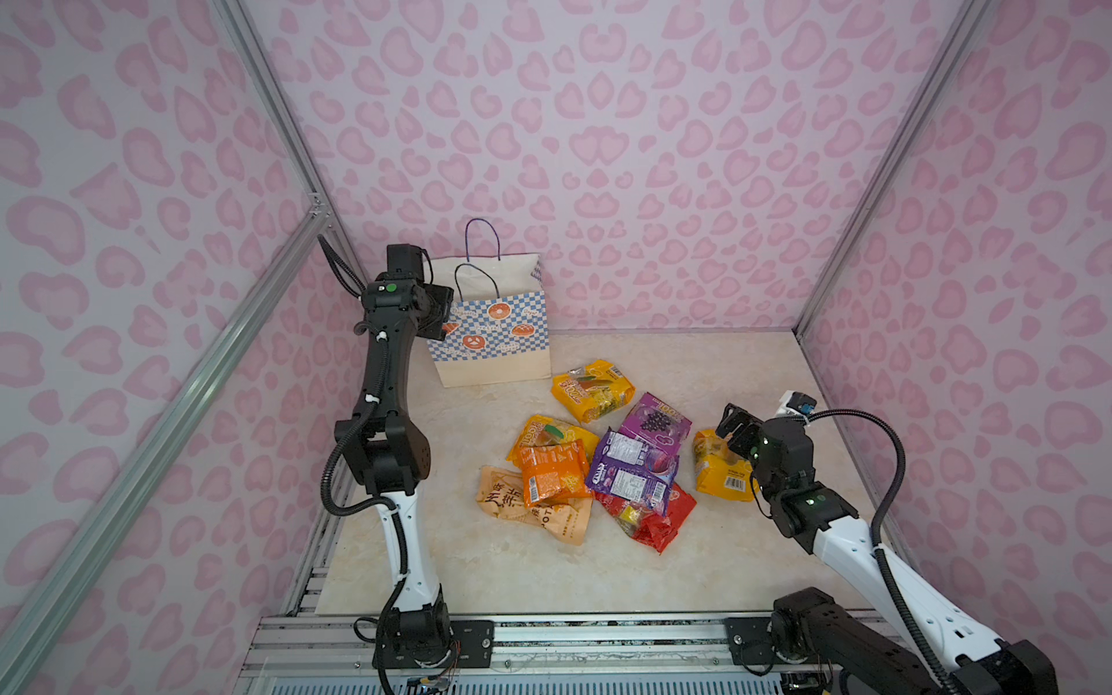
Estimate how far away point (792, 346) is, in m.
1.221
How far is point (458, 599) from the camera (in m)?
0.799
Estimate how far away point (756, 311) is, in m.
1.224
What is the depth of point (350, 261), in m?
1.042
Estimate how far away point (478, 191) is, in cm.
94.9
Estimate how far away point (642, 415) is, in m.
0.966
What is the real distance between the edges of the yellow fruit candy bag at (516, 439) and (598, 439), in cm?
18.3
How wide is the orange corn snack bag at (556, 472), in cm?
14.3
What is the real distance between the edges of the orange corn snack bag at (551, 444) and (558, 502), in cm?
11.5
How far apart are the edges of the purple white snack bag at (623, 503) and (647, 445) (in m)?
0.129
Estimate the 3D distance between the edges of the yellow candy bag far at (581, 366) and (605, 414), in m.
0.143
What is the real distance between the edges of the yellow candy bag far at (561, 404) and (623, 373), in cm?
17.0
